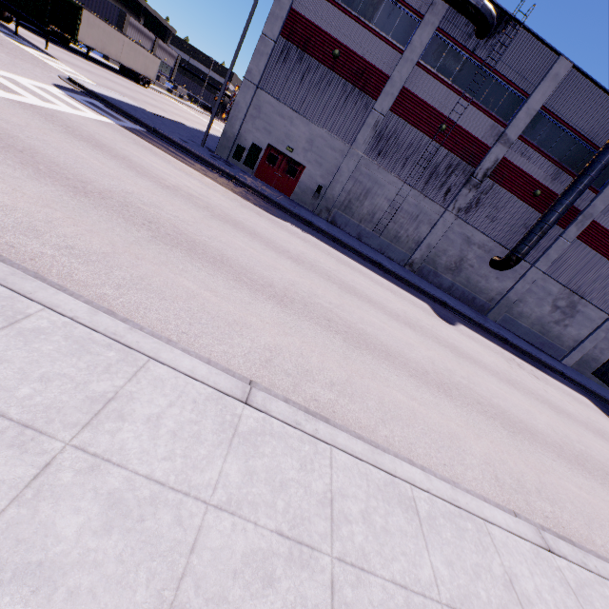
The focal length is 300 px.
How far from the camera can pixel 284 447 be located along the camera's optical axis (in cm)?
354

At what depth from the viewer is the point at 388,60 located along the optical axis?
18594mm

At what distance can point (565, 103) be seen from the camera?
18.8 m

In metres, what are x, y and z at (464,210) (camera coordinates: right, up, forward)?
(11.40, 6.66, 21.64)

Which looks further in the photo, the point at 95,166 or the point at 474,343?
the point at 474,343

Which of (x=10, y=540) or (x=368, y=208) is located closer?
(x=10, y=540)

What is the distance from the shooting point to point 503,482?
5.89 meters

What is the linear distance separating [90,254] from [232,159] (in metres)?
18.9

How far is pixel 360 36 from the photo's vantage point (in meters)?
18.2

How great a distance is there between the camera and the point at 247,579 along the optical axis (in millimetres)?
2340

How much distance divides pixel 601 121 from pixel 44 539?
29494 mm

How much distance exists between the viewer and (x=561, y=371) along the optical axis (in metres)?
20.9

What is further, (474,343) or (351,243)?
(351,243)

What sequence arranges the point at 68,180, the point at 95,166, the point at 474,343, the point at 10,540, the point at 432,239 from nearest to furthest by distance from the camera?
1. the point at 10,540
2. the point at 68,180
3. the point at 95,166
4. the point at 474,343
5. the point at 432,239

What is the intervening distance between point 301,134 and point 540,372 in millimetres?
21014

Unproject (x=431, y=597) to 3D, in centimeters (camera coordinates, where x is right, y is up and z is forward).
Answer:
(124, -286, 298)

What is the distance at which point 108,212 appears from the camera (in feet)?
21.7

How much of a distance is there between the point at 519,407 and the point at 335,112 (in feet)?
63.5

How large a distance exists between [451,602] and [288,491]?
1.94m

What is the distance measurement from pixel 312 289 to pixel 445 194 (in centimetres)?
1702

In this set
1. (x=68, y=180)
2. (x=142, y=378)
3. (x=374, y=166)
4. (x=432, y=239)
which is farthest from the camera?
(x=432, y=239)

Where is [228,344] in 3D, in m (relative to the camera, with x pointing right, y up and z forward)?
(-1.24, -0.67, 5.01)

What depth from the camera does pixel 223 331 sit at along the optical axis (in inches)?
206
